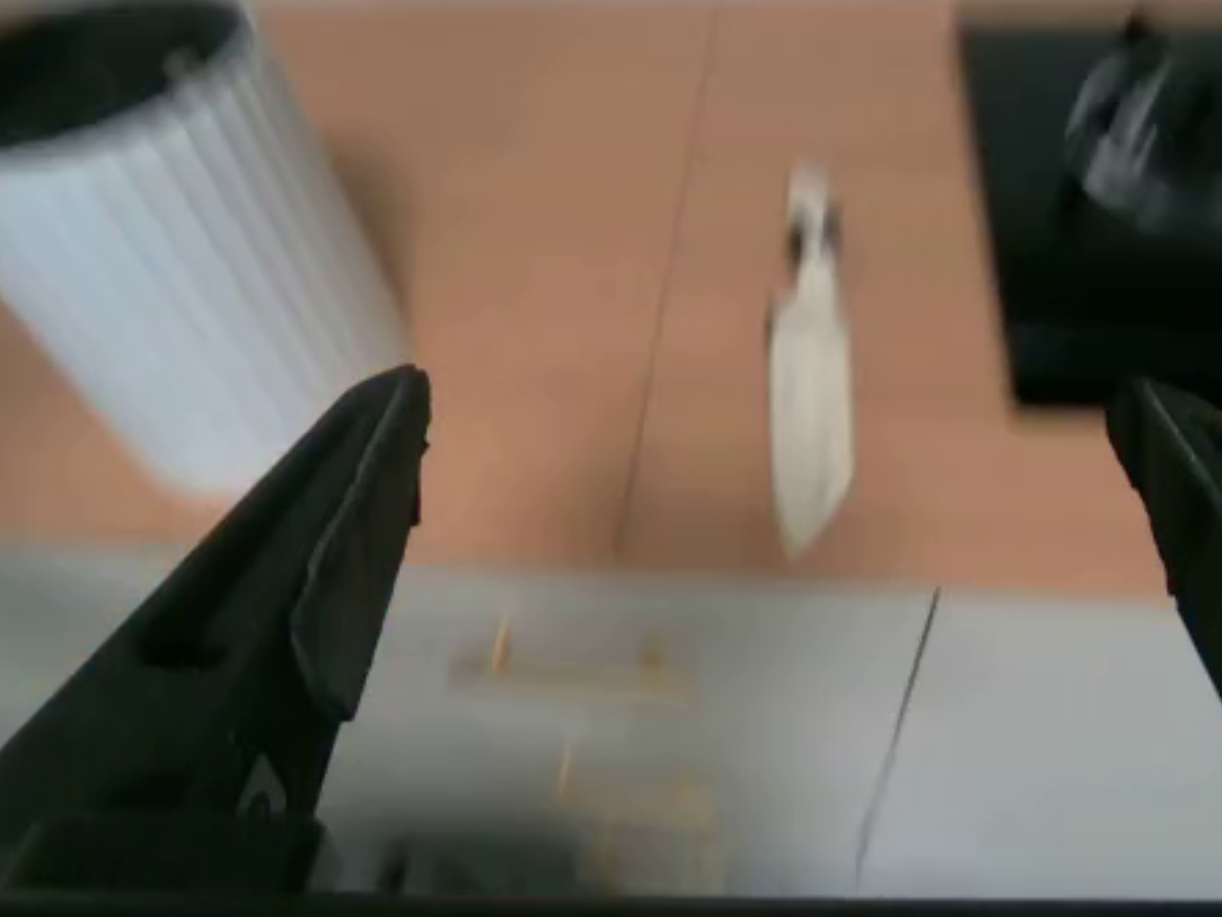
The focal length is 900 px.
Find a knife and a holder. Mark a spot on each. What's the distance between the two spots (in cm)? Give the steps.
Knife: pixel (802, 364), depth ≈ 47.6 cm
Holder: pixel (136, 229), depth ≈ 33.0 cm
Difference in the image plane ≈ 26.5 cm
Depth difference = 47.6 - 33.0 = 14.6 cm
Distance = sqrt(difference in the image plane^2 + depth difference^2) = sqrt(26.5^2 + 14.6^2) = 30.3 cm
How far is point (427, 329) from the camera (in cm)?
52.4
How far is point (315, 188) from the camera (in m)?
0.399
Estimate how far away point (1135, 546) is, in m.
0.415
